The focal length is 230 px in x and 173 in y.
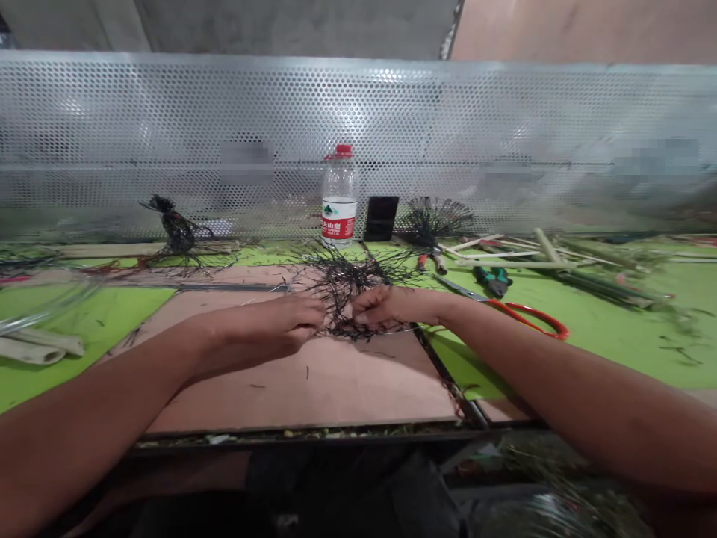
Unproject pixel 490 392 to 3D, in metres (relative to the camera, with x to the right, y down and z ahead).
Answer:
(0.138, 0.174, 0.270)

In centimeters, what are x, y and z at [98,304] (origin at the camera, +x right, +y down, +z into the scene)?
(-45.7, 8.4, 35.3)

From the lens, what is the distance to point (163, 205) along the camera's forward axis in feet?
1.318

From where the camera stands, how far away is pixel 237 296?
41.3 centimetres

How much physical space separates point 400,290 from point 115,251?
2.518 feet

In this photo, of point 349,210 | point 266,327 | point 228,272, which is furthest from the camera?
point 349,210

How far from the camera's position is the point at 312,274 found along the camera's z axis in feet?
1.679

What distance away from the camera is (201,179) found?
0.887 meters

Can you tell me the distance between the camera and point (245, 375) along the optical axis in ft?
0.853

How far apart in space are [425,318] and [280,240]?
563 millimetres

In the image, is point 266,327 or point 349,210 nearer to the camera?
point 266,327

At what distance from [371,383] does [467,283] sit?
0.347 m

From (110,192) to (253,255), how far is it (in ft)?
3.095

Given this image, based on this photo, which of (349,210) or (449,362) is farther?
(349,210)

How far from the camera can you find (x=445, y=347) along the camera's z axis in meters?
0.331

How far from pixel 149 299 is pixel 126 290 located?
0.071m

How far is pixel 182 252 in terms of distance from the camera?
1.725ft

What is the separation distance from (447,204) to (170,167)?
3.491 feet

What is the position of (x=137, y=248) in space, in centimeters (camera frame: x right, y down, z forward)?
(-61.0, -7.3, 56.9)

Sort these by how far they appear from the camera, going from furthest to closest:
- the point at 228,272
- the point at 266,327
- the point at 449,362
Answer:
1. the point at 228,272
2. the point at 449,362
3. the point at 266,327

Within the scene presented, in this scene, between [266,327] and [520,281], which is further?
[520,281]

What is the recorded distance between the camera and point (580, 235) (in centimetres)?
93.2

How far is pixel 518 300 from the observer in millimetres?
478
